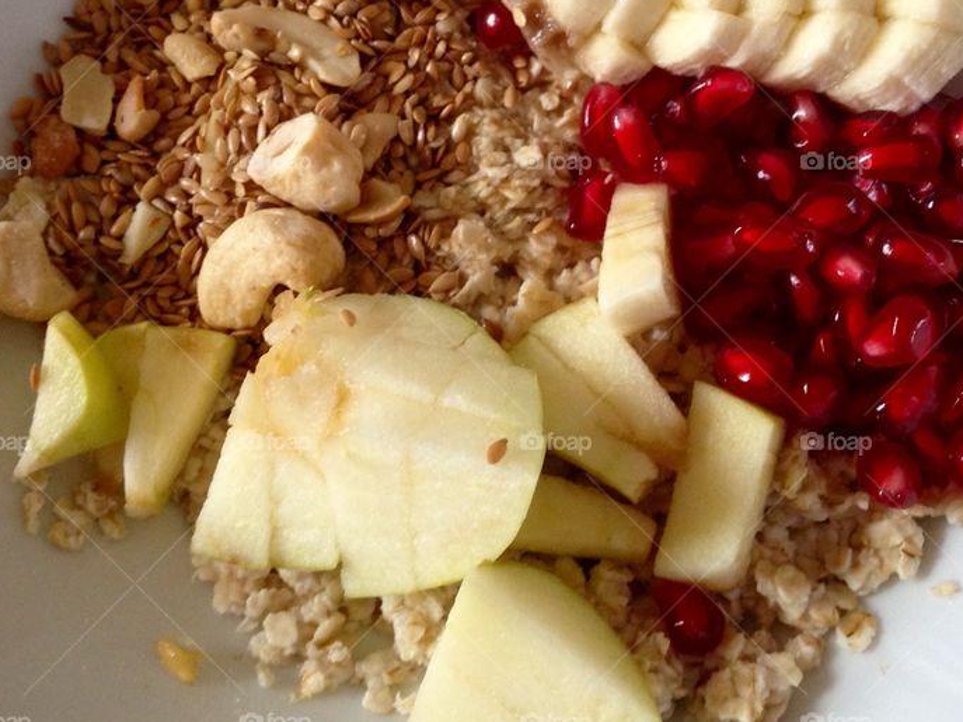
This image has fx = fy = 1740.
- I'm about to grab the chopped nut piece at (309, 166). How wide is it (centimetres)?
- 1.2 centimetres or so.
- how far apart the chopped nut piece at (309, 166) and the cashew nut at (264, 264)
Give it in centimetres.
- ~1.4 centimetres
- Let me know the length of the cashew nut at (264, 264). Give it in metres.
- around 0.020 metres
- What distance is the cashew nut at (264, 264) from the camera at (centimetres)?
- Close to 22.3 centimetres.
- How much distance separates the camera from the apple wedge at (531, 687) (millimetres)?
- 210 millimetres from the camera.
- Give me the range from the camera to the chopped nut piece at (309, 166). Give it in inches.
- Maybe 8.8 inches.
